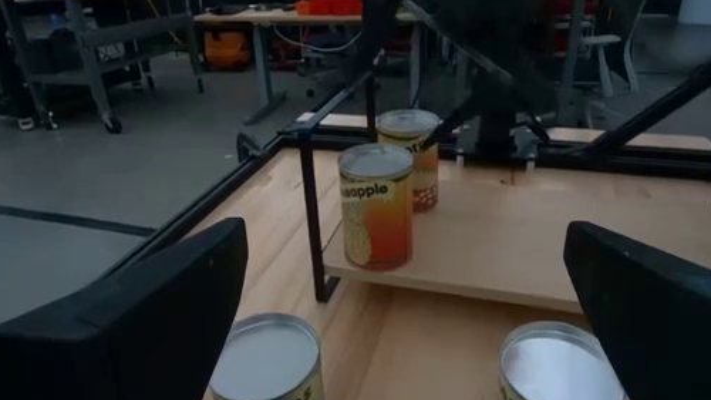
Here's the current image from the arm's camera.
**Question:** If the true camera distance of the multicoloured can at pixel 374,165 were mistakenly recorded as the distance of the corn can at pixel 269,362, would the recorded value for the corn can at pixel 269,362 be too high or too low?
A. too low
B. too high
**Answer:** B. too high

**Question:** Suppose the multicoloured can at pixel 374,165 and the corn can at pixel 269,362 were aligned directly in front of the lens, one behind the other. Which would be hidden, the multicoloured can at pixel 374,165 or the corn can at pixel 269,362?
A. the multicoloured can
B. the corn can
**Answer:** A. the multicoloured can

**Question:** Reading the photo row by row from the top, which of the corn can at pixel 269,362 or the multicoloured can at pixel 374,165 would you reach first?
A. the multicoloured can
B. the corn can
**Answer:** A. the multicoloured can

